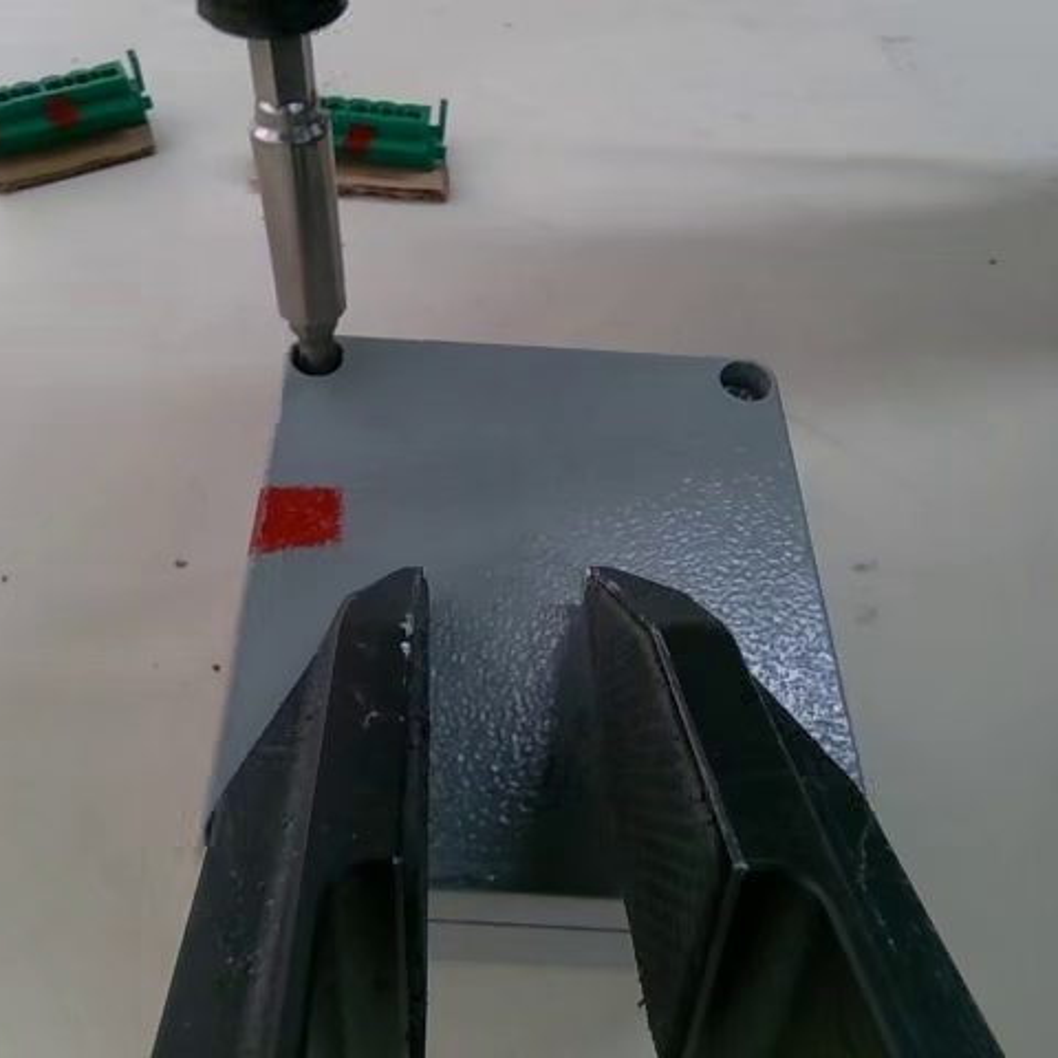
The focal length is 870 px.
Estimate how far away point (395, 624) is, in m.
0.084
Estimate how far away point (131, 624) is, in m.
0.164
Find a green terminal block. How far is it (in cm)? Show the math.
Pixel: (371, 131)
Opposite edges: (383, 163), (384, 101)
Apparent size = sqrt((384 - 383)**2 + (163 - 101)**2) = 62 px
True size ~ 1.6 cm
Distance = focal length * true size / apparent size = 870 * 1.6 / 62 = 22.5 cm
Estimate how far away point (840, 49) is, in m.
0.287
